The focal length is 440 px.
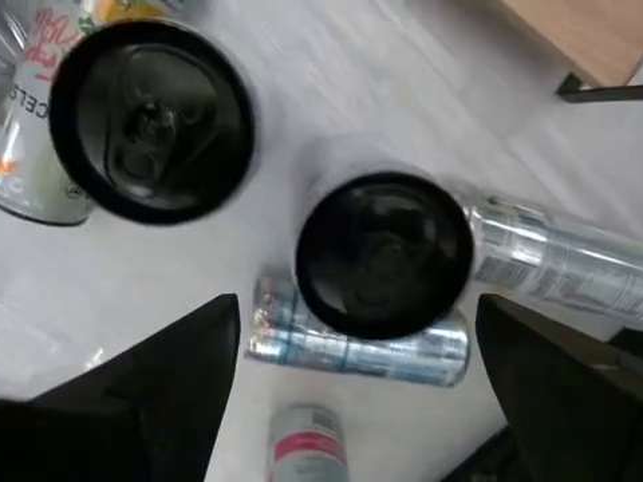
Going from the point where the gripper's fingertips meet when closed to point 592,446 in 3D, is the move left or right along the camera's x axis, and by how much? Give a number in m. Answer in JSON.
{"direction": "right", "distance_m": 0.034}

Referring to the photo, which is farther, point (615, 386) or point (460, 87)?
point (460, 87)

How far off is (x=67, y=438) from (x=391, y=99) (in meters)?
0.254

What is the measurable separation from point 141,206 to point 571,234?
22.9 cm

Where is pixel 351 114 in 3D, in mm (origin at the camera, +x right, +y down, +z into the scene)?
(18, -77, 266)

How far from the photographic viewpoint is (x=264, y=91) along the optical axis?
0.853 ft

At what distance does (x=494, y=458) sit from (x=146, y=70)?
347 millimetres

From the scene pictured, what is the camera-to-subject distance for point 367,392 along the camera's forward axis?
1.058 ft

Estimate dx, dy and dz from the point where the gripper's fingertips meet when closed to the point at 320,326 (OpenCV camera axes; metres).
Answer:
(-0.011, 0.032, 0.151)

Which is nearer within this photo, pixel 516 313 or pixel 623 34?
pixel 516 313

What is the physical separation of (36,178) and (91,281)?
0.099 m

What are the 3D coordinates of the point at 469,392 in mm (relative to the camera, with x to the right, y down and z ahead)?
(111, 114, 326)

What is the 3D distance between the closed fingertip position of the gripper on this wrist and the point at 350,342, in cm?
15.6

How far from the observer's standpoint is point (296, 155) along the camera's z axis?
0.272 metres

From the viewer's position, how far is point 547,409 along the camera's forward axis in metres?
0.081

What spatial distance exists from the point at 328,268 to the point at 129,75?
0.078m

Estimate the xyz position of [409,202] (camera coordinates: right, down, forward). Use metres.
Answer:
(0.026, -0.011, 0.130)

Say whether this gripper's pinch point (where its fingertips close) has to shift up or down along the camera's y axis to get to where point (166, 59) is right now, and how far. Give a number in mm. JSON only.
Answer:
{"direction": "up", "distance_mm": 65}

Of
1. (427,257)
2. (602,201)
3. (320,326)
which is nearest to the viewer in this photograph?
(427,257)

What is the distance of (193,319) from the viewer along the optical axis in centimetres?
8.5

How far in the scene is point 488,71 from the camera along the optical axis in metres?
0.261

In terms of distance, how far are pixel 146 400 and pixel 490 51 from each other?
270 millimetres

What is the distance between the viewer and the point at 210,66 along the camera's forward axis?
0.111 meters

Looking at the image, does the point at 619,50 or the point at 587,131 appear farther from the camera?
the point at 587,131

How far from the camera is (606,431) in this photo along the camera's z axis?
67 millimetres

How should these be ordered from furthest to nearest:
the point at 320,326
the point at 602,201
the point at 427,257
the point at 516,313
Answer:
the point at 602,201
the point at 320,326
the point at 427,257
the point at 516,313

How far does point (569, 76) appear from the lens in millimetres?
262
